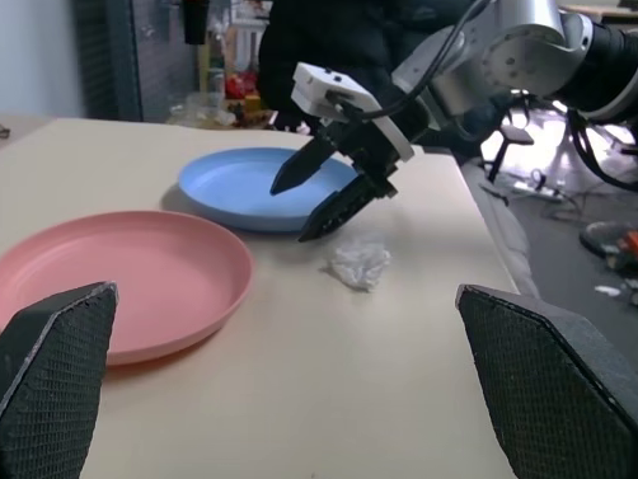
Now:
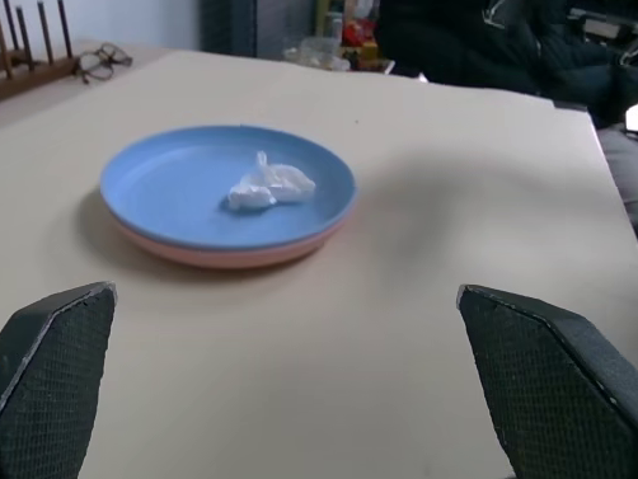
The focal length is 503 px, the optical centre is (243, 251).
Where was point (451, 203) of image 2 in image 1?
[345, 258]
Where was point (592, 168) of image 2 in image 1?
[464, 210]
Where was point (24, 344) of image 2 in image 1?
on the gripper
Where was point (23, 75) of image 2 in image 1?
out of view
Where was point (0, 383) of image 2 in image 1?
on the gripper
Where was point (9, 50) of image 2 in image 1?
out of view
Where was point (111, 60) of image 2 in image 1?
out of view
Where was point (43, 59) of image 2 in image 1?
out of view
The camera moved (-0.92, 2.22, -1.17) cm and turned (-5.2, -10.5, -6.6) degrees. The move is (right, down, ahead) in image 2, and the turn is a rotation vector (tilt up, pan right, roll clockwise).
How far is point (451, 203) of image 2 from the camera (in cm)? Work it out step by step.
Match in image 1: (345, 258)
Lens distortion: small
Without the rotation = (345, 258) rotated by (5.2, 10.5, 6.6) degrees = (447, 229)
Parallax in y = 229 − 203 = 26 px
Pixels from centre = 229 − 251 = -22 px
Depth = (focal length × move down − pixels from centre × move ahead) ÷ parallax = (503 × 2.22 − (-22) × (-1.17)) ÷ 26 = (1116.66 − 25.74) ÷ 26 = 1090.92 ÷ 26 = 42.0 cm
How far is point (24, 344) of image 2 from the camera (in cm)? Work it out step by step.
Match in image 1: it moves with the camera, so can't triangulate
Estimated depth ≈ 6.9 cm
